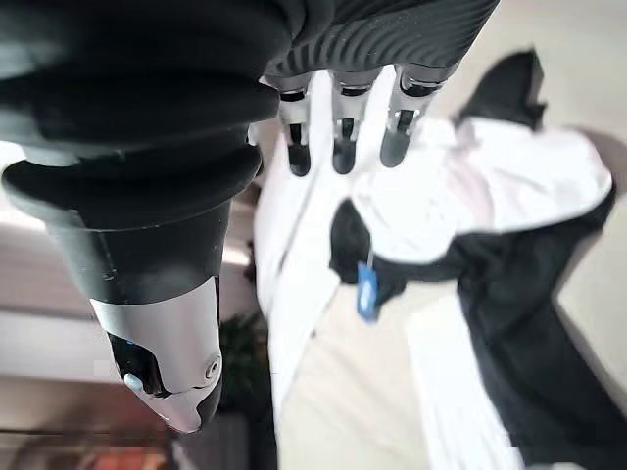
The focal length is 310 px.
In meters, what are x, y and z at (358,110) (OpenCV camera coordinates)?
(0.026, -0.061, 0.138)

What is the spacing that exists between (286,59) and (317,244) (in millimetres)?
640

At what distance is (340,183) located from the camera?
65.4cm

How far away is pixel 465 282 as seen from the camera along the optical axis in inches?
13.44

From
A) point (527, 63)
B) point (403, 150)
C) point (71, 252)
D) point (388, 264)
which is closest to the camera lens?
point (71, 252)

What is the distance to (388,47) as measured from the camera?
0.09 m

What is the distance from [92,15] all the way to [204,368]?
0.242 ft

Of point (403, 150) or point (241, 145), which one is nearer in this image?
point (241, 145)

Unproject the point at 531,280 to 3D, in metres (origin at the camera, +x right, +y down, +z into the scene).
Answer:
(0.212, 0.030, 0.285)

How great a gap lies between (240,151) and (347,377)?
53.5 cm

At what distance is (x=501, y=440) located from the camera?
0.32 meters

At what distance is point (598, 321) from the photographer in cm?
25.2

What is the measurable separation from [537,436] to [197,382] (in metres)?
0.35

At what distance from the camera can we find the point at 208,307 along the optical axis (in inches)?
2.92

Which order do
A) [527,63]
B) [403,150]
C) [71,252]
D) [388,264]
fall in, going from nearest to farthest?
1. [71,252]
2. [403,150]
3. [527,63]
4. [388,264]

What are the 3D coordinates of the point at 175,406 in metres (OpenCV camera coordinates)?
(-0.033, 0.043, 0.083)

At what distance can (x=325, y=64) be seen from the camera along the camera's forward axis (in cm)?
9.3

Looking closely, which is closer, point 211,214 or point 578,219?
point 211,214

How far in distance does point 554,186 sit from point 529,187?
0.061ft

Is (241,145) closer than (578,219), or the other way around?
(241,145)

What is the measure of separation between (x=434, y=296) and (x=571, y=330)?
0.14 m

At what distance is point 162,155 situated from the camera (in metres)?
0.05

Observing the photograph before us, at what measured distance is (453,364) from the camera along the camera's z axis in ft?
1.17
